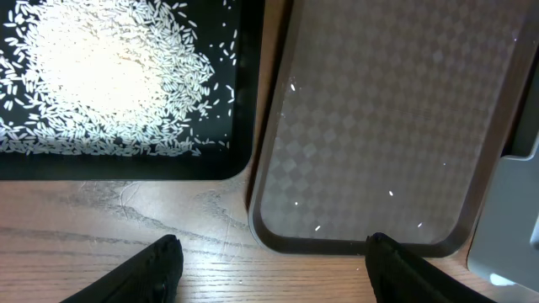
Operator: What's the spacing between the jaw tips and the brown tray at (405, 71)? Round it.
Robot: Approx. 0.26 metres.
